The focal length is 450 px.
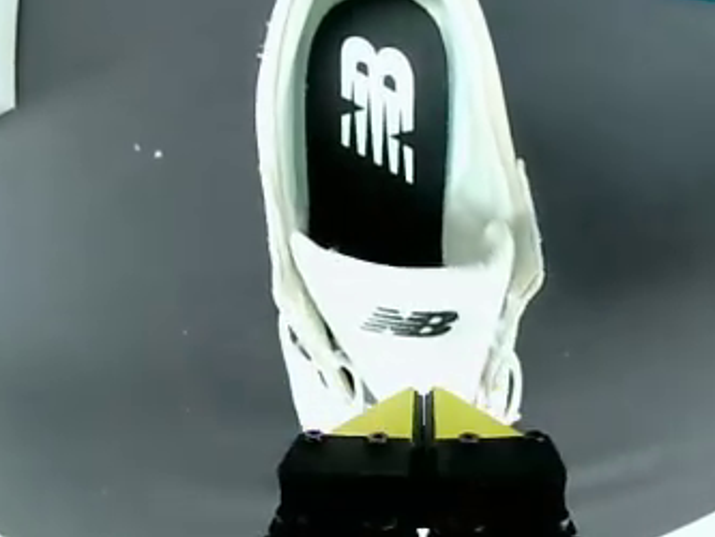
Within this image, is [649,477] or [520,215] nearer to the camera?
[520,215]

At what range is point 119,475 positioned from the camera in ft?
0.926

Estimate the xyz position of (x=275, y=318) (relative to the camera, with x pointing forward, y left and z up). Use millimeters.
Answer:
(241, 44, -27)

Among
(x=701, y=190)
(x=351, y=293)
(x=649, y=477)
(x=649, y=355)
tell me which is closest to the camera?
(x=351, y=293)

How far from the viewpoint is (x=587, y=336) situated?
0.756ft

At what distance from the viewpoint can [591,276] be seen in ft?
0.731

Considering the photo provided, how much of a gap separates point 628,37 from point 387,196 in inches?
6.41

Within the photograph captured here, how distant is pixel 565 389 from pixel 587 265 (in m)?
0.075

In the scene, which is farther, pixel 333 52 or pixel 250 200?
pixel 250 200

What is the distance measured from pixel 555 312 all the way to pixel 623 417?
9.5 cm

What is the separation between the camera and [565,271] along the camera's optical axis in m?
0.223

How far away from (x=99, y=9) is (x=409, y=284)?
0.254 m

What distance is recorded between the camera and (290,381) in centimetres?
24.6

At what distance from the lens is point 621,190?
8.31 inches

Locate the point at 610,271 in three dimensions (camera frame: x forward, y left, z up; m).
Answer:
(0.221, -0.137, -0.004)

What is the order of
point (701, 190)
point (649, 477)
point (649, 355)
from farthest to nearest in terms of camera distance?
point (649, 477), point (649, 355), point (701, 190)

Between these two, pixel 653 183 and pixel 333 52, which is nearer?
pixel 333 52

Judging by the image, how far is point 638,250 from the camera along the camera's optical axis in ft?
0.713

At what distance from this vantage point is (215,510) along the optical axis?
279 mm

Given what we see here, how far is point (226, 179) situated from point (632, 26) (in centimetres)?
23.6

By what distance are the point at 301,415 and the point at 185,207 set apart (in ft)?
0.425

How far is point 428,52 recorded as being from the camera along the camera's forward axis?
0.163 m

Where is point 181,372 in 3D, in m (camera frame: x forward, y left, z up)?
(0.254, 0.106, -0.063)
